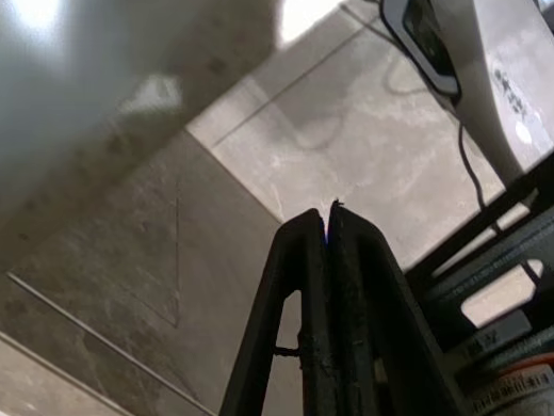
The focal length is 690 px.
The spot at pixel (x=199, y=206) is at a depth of 100.6 cm.
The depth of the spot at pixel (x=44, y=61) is 10.2 cm.
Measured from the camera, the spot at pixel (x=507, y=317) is 26.0 cm away.
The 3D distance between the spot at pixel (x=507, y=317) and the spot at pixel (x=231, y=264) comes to 73.8 cm.
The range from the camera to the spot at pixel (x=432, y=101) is 116.6 cm.
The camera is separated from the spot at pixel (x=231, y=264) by 98.1 cm.
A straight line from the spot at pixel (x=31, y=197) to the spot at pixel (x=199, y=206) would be 89.0 cm long.
